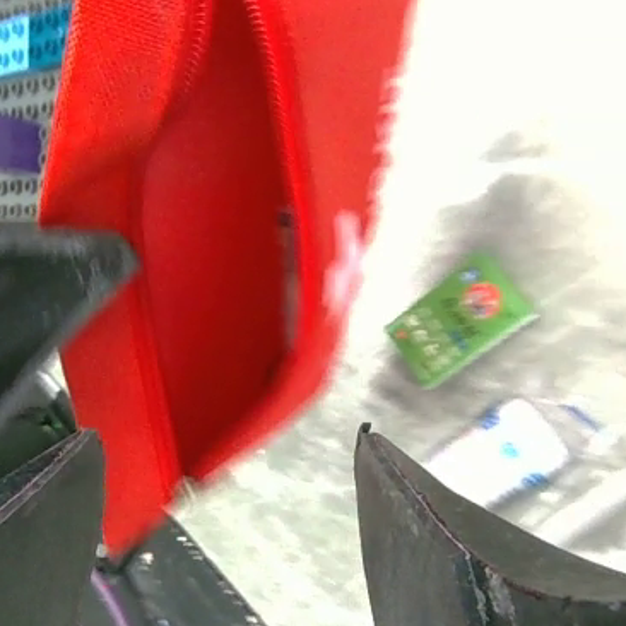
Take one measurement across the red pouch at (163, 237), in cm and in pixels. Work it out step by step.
Real size ≈ 8.6 cm
Opposite edges: (41, 218), (358, 268)
Size in the image = √((358 - 41)² + (268 - 218)²) = 321 px
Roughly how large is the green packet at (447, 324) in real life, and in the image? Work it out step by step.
Real size ≈ 5.6 cm
Opposite edges: (403, 355), (510, 282)
Size in the image = √((510 - 403)² + (355 - 282)²) = 130 px
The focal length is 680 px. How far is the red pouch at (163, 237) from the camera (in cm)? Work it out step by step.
Distance from the camera = focal length × real size / size in the image = 680 × 8.6 / 321 = 18.2 cm
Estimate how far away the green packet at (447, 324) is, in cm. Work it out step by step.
Distance from the camera = focal length × real size / size in the image = 680 × 5.6 / 130 = 29.3 cm
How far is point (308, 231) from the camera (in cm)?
17.4
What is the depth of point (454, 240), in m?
0.31
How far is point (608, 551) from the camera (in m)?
0.26
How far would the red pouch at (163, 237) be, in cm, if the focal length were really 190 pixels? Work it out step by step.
Distance from the camera = focal length × real size / size in the image = 190 × 8.6 / 321 = 5.1 cm
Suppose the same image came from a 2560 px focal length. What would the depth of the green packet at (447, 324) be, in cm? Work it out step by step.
Distance from the camera = focal length × real size / size in the image = 2560 × 5.6 / 130 = 110.3 cm
